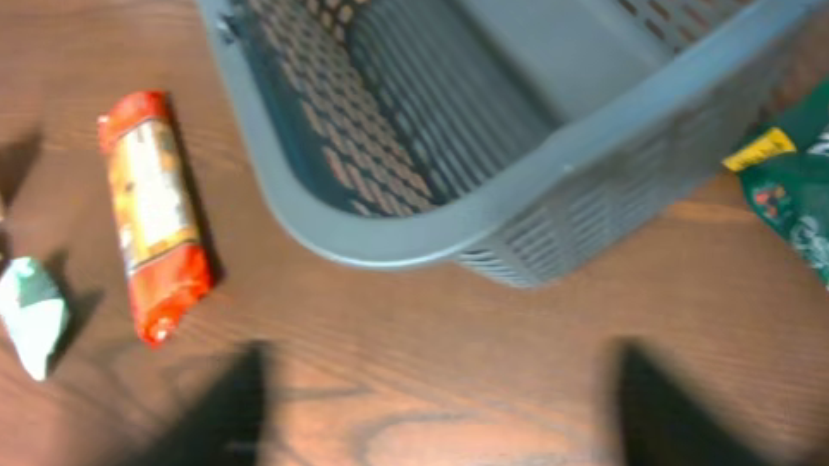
Q: Suppose another picture is butted against this photo's left edge. Is the pale wrapper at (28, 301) nearer that shared border than the opposite edge?
A: yes
Q: If things can only be pushed rightward in the camera's view, which of the orange pasta pack or the pale wrapper should be pushed to widen the gap between them?
A: the orange pasta pack
